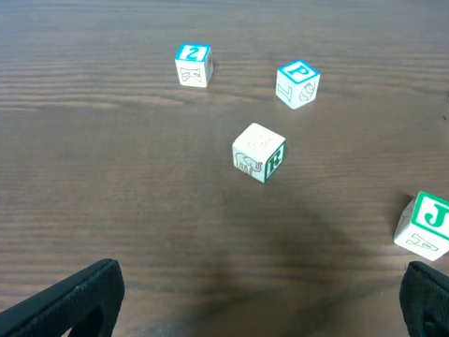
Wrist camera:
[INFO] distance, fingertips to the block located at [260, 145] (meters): 0.14
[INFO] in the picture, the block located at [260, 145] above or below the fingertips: above
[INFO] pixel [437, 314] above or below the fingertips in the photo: below
